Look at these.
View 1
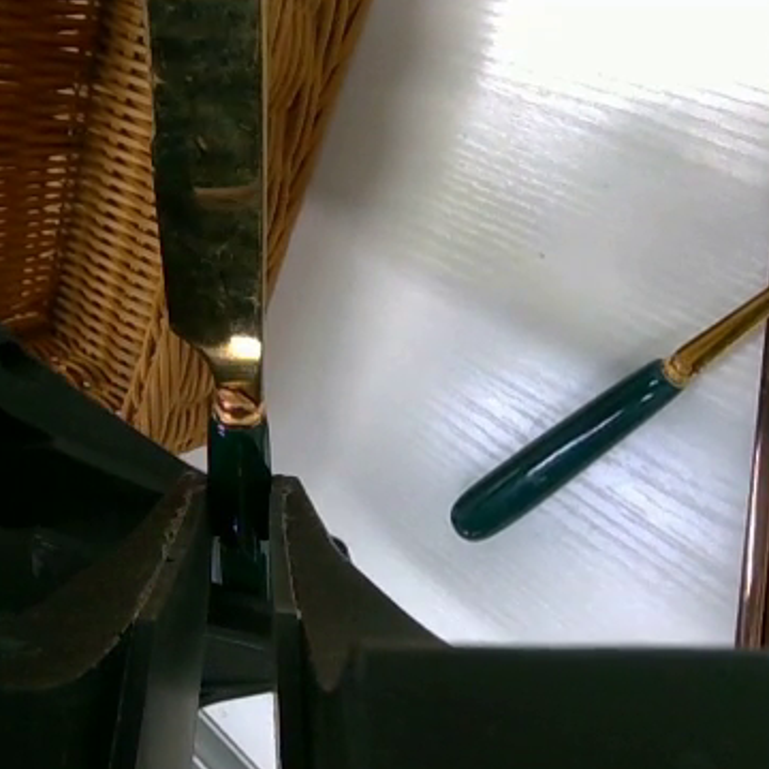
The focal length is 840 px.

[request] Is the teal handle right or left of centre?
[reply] Right.
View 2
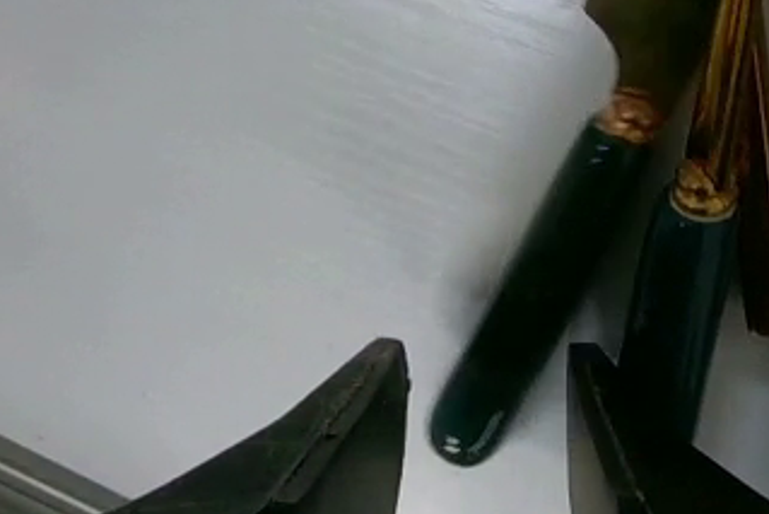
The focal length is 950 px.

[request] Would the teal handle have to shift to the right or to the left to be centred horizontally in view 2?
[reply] Left.
